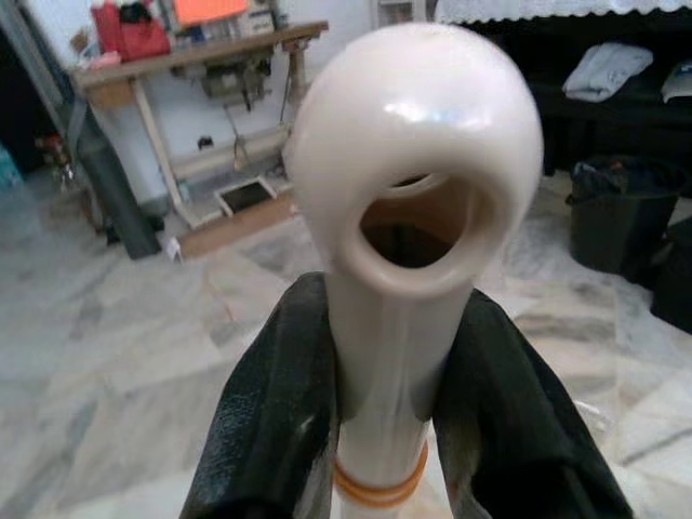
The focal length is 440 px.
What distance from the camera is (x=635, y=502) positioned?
786 mm

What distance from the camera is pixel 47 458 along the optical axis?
1.01 metres

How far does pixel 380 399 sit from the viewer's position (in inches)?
2.97

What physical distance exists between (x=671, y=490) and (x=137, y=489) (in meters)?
1.03

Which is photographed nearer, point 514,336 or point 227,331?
point 514,336

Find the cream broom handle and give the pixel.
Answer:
(416, 217)

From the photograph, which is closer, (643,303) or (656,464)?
(656,464)

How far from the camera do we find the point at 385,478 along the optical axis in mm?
97

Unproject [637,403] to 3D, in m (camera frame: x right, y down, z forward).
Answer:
(0.599, 0.305, 0.913)

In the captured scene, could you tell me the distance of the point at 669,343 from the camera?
1020mm

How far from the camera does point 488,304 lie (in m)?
0.08

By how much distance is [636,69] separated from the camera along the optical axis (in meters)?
1.28

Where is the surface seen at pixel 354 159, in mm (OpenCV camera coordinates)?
(1, -16, 73)

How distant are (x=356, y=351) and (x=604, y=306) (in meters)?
1.27

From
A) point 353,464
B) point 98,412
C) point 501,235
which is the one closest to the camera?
point 501,235

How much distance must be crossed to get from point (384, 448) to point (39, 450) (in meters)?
1.26

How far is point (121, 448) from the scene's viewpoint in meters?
1.00

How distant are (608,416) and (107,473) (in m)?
1.07
